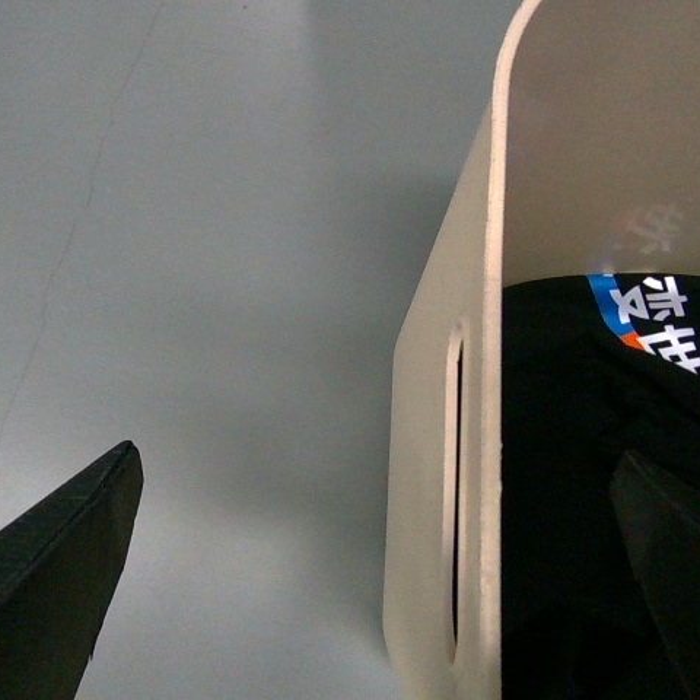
Question: Estimate how far the black garment at x=654, y=365 sits to the left or right of the gripper tips.
Answer: I'd say 155 mm right.

Question: what depth is the black garment at x=654, y=365 at
Answer: Roughly 284 mm.

